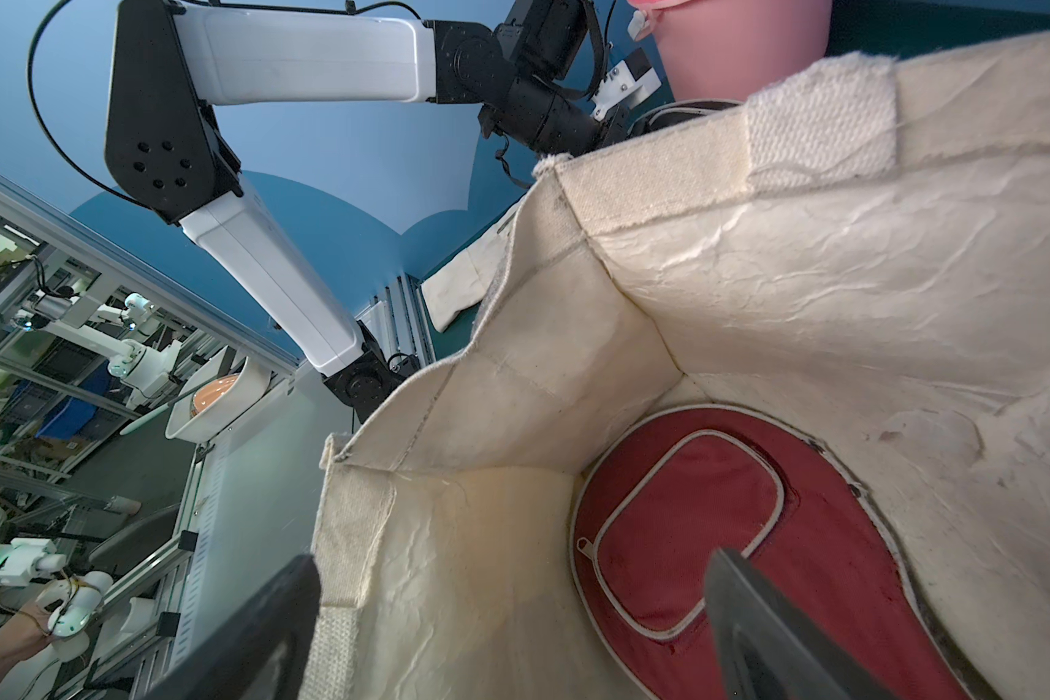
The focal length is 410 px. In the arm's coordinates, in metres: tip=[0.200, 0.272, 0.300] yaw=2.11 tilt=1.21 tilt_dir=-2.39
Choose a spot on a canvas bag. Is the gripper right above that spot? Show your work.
Canvas bag: pixel (817, 258)
Going straight down, the gripper lands at: (694, 670)
Error right in the image ≈ 0.109 m
Error up in the image ≈ 0.107 m
Image right, in the arm's axes = (cos(yaw), sin(yaw)) = (cos(2.11), sin(2.11)) = (-0.513, 0.858)
Image up, in the arm's axes = (-sin(yaw), cos(yaw)) = (-0.858, -0.513)
Move = error right · image right + error up · image up = 0.109 · (-0.513, 0.858) + 0.107 · (-0.858, -0.513) = (-0.148, 0.039) m
Target = tip + move = (0.200, 0.272) + (-0.148, 0.039) = (0.052, 0.311) m
Length of the move = √((-0.148)² + 0.039²) = 0.153 m
Lined up (within 0.02 m)? 0.153 ≥ 0.02, so no
